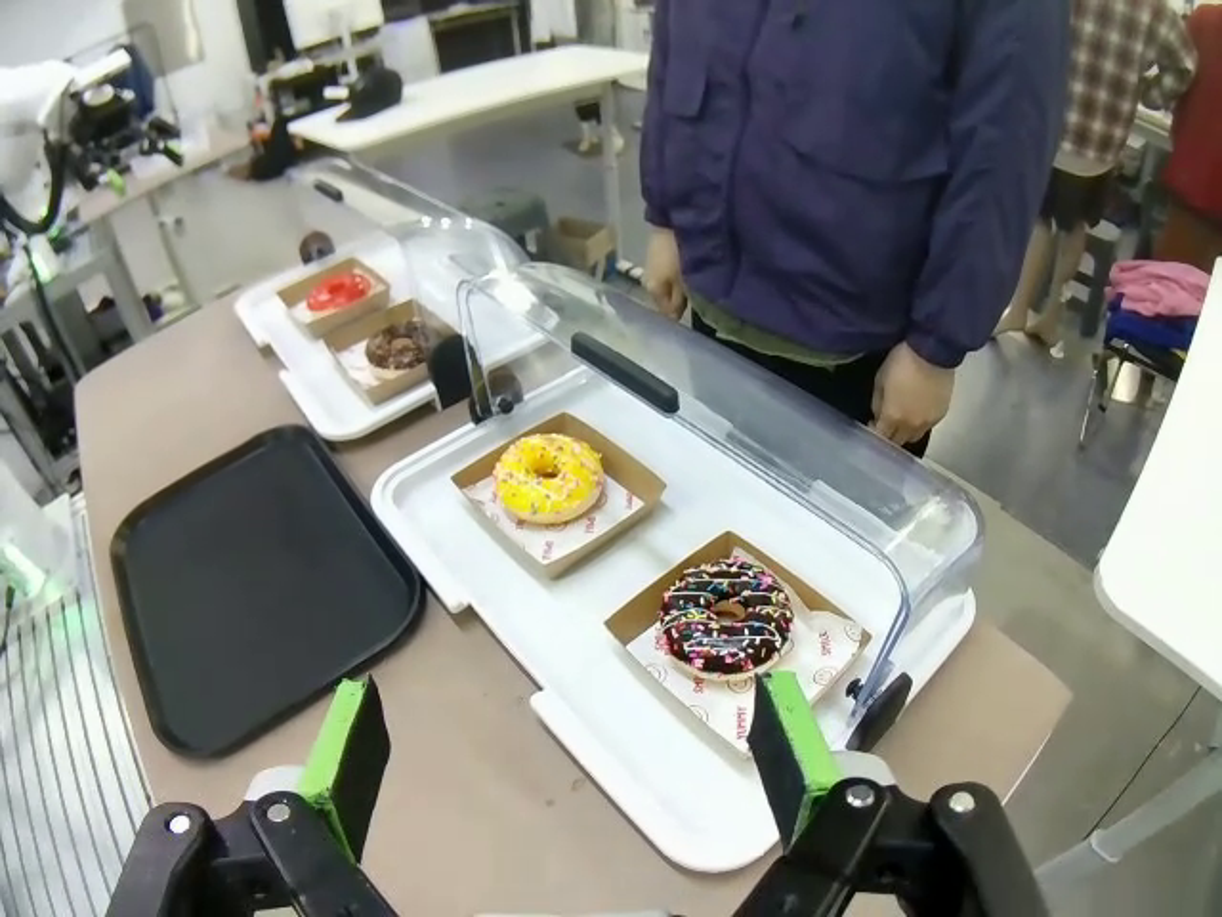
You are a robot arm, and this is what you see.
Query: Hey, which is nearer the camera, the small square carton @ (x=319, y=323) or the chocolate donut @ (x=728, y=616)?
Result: the chocolate donut
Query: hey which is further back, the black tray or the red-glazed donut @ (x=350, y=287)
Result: the red-glazed donut
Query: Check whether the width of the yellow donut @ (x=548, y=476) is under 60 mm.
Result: no
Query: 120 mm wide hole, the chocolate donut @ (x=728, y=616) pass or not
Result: yes
